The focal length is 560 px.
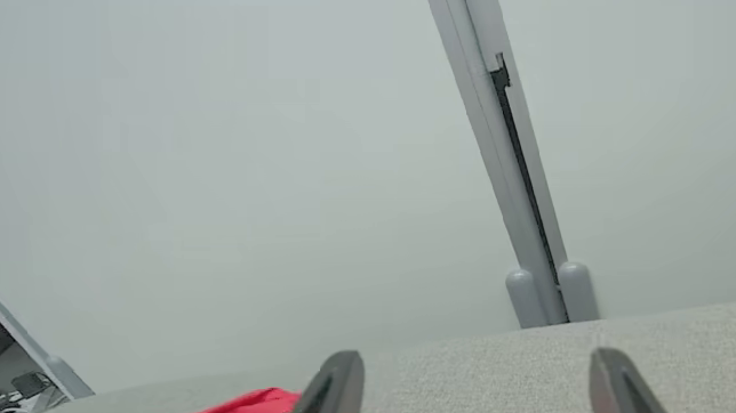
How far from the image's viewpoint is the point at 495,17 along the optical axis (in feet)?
1.945

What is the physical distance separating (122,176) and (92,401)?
354 mm

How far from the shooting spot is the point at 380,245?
2.543 ft

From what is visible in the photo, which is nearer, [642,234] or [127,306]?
[642,234]

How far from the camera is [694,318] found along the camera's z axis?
0.343 m

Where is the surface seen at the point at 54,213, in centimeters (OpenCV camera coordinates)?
(-48.0, 1.6, 95.9)

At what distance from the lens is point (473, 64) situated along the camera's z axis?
2.047 feet

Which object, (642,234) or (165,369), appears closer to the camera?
(642,234)

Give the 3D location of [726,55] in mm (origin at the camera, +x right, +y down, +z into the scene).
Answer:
(348, -151, 518)

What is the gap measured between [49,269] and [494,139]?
2.628 ft

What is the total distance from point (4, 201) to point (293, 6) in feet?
2.026

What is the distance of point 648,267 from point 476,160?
0.824 ft

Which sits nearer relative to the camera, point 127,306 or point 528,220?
point 528,220

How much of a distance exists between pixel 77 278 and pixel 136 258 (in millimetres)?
151

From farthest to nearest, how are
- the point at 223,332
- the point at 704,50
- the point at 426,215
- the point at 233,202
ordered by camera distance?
the point at 223,332, the point at 233,202, the point at 426,215, the point at 704,50

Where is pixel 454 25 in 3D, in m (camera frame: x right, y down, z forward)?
(0.092, -0.191, 0.613)

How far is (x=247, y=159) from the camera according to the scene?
786 millimetres

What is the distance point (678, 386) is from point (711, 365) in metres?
0.026

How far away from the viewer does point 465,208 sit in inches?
27.65

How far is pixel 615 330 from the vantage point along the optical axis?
372 millimetres

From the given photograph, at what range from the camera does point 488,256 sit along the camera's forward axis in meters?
0.721

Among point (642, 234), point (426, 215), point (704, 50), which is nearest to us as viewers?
point (704, 50)

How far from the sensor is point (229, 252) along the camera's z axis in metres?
0.879
